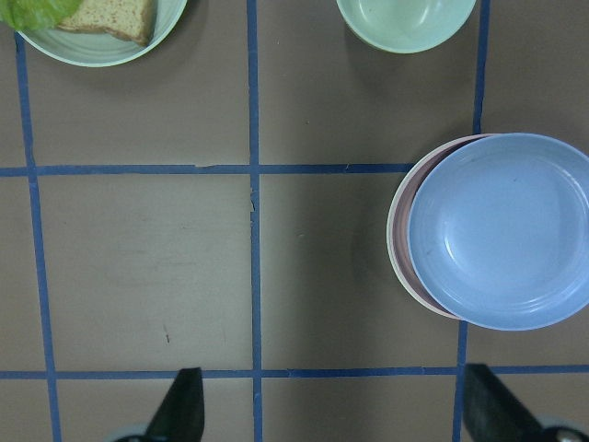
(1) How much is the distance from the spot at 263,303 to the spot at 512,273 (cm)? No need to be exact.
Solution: About 28 centimetres.
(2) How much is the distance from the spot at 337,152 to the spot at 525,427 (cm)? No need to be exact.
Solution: About 38 centimetres.
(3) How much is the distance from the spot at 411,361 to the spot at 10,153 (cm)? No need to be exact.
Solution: About 51 centimetres.
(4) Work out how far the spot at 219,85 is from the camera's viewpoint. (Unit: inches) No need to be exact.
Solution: About 18 inches from the camera.
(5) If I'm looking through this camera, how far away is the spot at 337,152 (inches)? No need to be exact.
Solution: It's roughly 18 inches from the lens.
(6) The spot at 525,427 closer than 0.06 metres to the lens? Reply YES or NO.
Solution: NO
